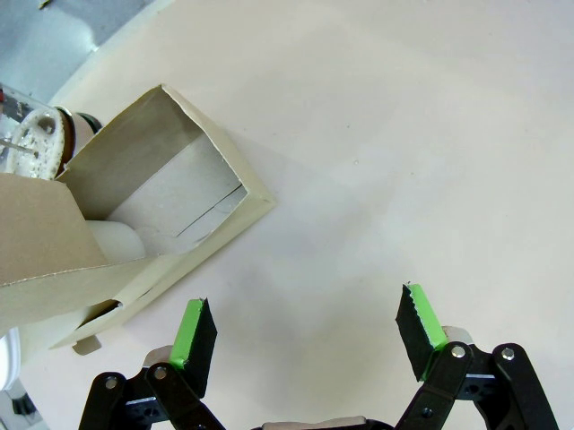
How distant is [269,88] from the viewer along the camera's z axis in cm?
25.1

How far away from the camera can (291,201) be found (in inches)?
9.58

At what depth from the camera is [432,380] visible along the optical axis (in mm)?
75

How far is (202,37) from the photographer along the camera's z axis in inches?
10.37

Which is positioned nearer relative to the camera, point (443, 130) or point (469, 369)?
point (469, 369)

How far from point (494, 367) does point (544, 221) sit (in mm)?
207

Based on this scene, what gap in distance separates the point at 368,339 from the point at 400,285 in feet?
0.157

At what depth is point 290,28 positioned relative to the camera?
251 mm

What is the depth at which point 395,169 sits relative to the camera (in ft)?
0.763

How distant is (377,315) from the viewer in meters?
0.229

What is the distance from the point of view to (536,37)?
0.706 feet

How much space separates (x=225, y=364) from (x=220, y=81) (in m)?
0.236

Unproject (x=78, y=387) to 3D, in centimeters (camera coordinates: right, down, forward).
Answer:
(-22.4, 18.0, 26.5)

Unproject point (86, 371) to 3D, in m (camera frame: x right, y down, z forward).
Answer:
(-0.206, 0.156, 0.264)

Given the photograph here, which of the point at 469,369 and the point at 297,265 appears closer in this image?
the point at 469,369

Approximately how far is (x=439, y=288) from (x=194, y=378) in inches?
7.58

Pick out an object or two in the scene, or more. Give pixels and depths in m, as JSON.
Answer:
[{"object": "carrier", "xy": [144, 152], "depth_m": 0.220}]
